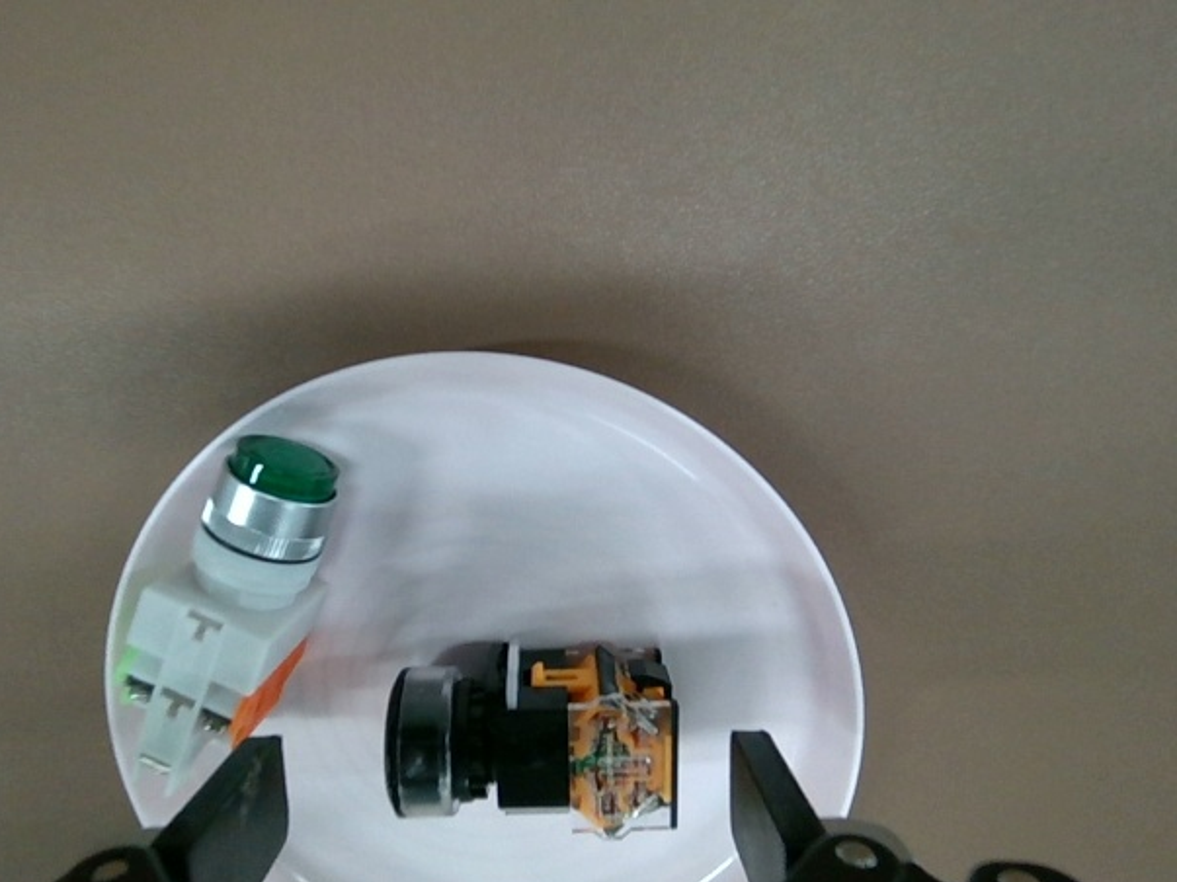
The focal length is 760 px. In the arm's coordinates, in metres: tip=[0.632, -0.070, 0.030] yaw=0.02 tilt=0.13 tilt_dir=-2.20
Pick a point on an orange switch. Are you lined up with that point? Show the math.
Orange switch: pixel (524, 754)
Spot straight below the gripper: (510, 731)
Gap right in the image: about 0.003 m
Gap up in the image: about -0.006 m
Image right, in the arm's axes = (cos(yaw), sin(yaw)) = (cos(0.02), sin(0.02)) = (1.000, 0.020)
Image up, in the arm's axes = (-sin(yaw), cos(yaw)) = (-0.020, 1.000)
Move = gap right * image right + gap up * image up = 0.003 * (1.000, 0.020) + (-0.006) * (-0.020, 1.000) = (0.003, -0.006) m
New position = tip + move = (0.632, -0.070) + (0.003, -0.006) = (0.635, -0.076) m
Length of the move = sqrt(0.003^2 + (-0.006)^2) = 0.007 m
Lined up (within 0.02 m)? 0.007 < 0.02, so yes
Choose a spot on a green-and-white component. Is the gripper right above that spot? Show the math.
Green-and-white component: pixel (250, 566)
Spot straight below the gripper: (510, 731)
Gap right in the image: about -0.055 m
Gap up in the image: about 0.039 m
Image right, in the arm's axes = (cos(yaw), sin(yaw)) = (cos(0.02), sin(0.02)) = (1.000, 0.020)
Image up, in the arm's axes = (-sin(yaw), cos(yaw)) = (-0.020, 1.000)
Move = gap right * image right + gap up * image up = -0.055 * (1.000, 0.020) + 0.039 * (-0.020, 1.000) = (-0.056, 0.038) m
New position = tip + move = (0.632, -0.070) + (-0.056, 0.038) = (0.576, -0.032) m
Length of the move = sqrt((-0.056)^2 + 0.038^2) = 0.068 m
Lined up (within 0.02 m)? 0.068 >= 0.02, so no
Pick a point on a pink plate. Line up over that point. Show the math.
Pink plate: pixel (572, 490)
Spot straight below the gripper: (510, 731)
Gap right in the image: about 0.013 m
Gap up in the image: about 0.049 m
Image right, in the arm's axes = (cos(yaw), sin(yaw)) = (cos(0.02), sin(0.02)) = (1.000, 0.020)
Image up, in the arm's axes = (-sin(yaw), cos(yaw)) = (-0.020, 1.000)
Move = gap right * image right + gap up * image up = 0.013 * (1.000, 0.020) + 0.049 * (-0.020, 1.000) = (0.012, 0.049) m
New position = tip + move = (0.632, -0.070) + (0.012, 0.049) = (0.644, -0.021) m
Length of the move = sqrt(0.012^2 + 0.049^2) = 0.050 m
Lined up to begin with (within 0.02 m)? 0.050 >= 0.02, so no
